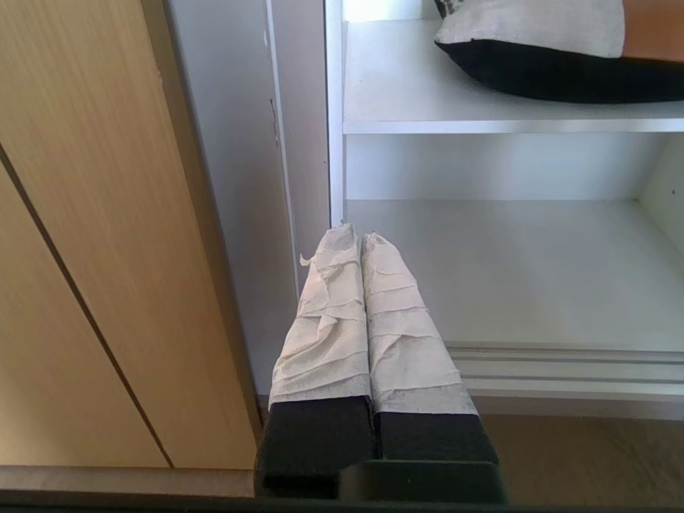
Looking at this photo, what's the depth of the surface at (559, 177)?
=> 1243 millimeters.
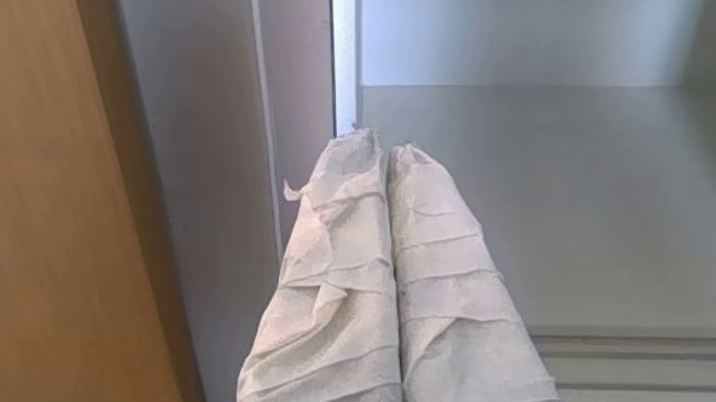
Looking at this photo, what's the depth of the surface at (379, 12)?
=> 1196 millimeters.
